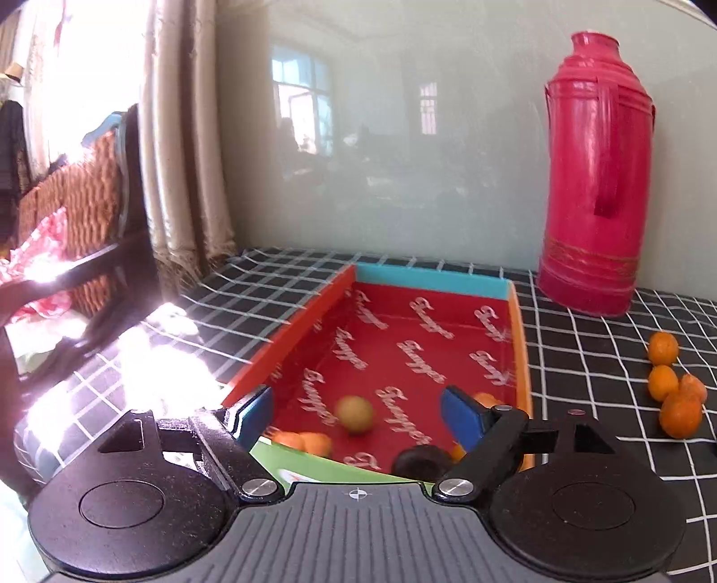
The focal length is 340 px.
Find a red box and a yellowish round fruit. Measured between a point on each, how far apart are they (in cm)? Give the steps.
Red box: at (287, 341), depth: about 24.2 cm
Yellowish round fruit: at (355, 414), depth: about 21.3 cm
Offset across the image: about 6.8 cm
Depth offset = 24.2 - 21.3 = 2.9 cm
Straight-line distance = sqrt(offset across the image^2 + depth offset^2) = sqrt(6.8^2 + 2.9^2) = 7.4 cm
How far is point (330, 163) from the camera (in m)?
0.55
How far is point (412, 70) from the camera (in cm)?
42.6
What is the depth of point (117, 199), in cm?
59.1
